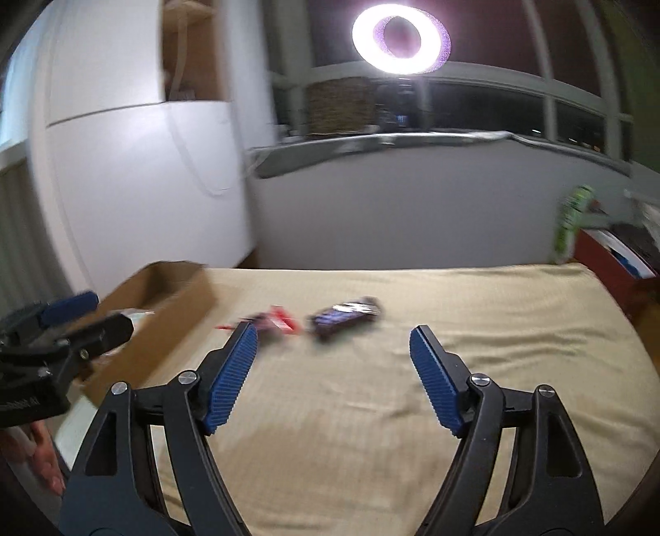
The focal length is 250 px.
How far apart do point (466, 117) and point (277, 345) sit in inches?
57.48

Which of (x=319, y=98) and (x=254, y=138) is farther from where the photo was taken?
(x=319, y=98)

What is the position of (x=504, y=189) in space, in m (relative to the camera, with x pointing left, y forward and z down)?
(-0.519, 0.609, -0.212)

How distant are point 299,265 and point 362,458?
0.770 meters

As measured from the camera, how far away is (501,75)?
902mm

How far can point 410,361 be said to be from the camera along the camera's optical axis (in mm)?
216

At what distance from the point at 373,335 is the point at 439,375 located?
0.604 feet

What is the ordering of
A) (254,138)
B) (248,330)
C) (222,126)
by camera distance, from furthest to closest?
(254,138) > (222,126) > (248,330)

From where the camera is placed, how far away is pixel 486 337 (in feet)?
0.711

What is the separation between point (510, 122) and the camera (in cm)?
103.0

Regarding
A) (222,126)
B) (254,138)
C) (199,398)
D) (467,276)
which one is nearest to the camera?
(199,398)

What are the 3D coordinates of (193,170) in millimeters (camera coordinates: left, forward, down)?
(343, 545, -227)

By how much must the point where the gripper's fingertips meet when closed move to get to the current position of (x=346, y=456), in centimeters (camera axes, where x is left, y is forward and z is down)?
(-1.1, 1.5, 10.5)

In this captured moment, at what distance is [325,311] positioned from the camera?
273mm

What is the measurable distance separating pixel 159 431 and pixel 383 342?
24.4 cm

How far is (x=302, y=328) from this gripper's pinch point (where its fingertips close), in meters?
0.159

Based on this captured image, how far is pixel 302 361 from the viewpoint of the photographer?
0.777ft

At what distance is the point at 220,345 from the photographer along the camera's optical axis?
266 millimetres

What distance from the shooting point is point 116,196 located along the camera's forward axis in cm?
33.3

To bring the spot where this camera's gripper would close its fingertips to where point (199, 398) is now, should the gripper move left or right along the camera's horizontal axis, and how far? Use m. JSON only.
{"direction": "left", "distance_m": 0.042}

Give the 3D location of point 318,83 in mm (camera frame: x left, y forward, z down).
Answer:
(63, 1137, -958)

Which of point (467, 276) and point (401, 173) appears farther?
point (401, 173)

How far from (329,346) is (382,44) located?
805 mm

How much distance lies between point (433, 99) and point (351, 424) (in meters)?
1.466

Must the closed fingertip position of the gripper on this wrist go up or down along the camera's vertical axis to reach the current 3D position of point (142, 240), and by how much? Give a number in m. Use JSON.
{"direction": "up", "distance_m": 0.077}

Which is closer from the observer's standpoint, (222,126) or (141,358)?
(141,358)

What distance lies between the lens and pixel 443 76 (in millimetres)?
1011
